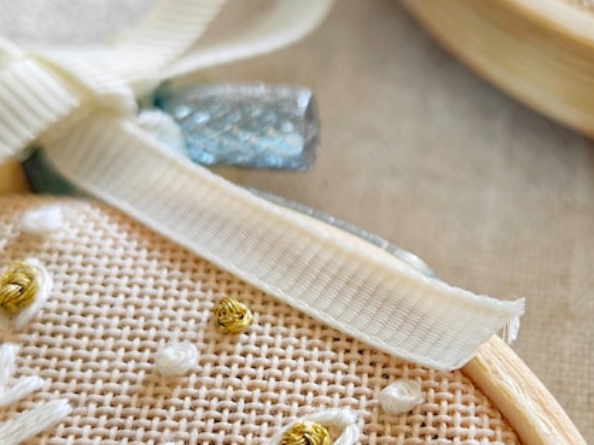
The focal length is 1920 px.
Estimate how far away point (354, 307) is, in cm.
12.7
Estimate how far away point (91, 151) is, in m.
0.135
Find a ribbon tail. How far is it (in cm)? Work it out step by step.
Position in the image: (282, 250)
Edge pixels: (51, 141), (481, 344)
Span in the image = √((481 - 51)² + (344 - 141)²) = 476 px
True span ≈ 3.2 cm
Depth = focal length × true span / span in the image = 1920 × 3.2 / 476 = 12.9 cm
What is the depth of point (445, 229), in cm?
15.3
